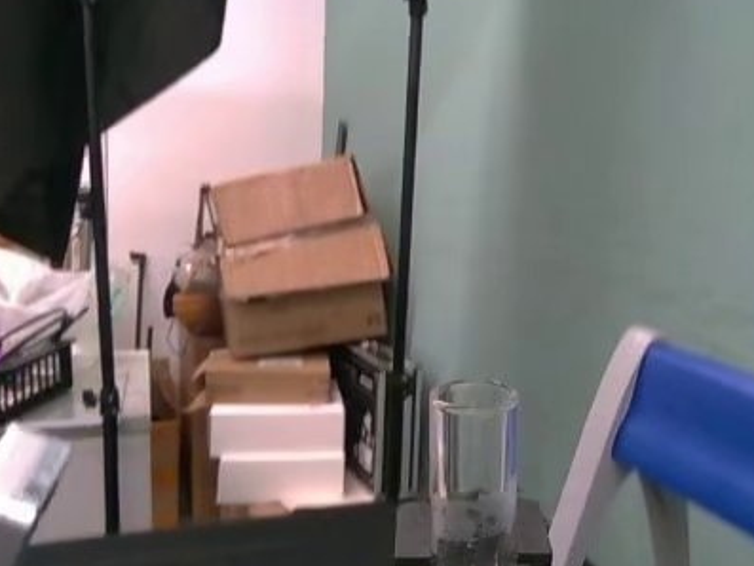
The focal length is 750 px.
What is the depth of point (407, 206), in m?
1.17
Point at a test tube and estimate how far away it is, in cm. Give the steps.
Position in the image: (479, 525)
Edge pixels: (433, 529), (511, 529)
Size in pixels = 511 - 433 = 78 px
Physical size: about 1.6 cm
Distance = focal length * physical size / size in pixels = 750 * 1.6 / 78 = 15.4 cm
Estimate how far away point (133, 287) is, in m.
2.56
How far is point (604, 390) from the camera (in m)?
0.43
